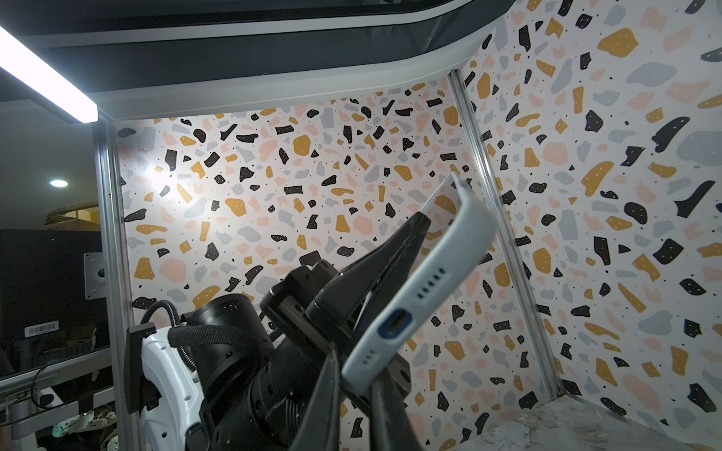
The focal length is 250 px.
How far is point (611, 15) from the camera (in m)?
0.469
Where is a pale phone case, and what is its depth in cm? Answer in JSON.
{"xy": [430, 281], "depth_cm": 6.5}
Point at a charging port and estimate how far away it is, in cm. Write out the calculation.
Location: (394, 324)
Opposite edges: (382, 337), (408, 312)
Span in pixels = √((408 − 382)² + (337 − 312)²) = 36 px
Real span ≈ 1.0 cm
Distance from the camera = focal length × real span / span in pixels = 250 × 1.0 / 36 = 6.9 cm
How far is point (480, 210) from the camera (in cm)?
6.4
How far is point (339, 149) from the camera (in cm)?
78.3
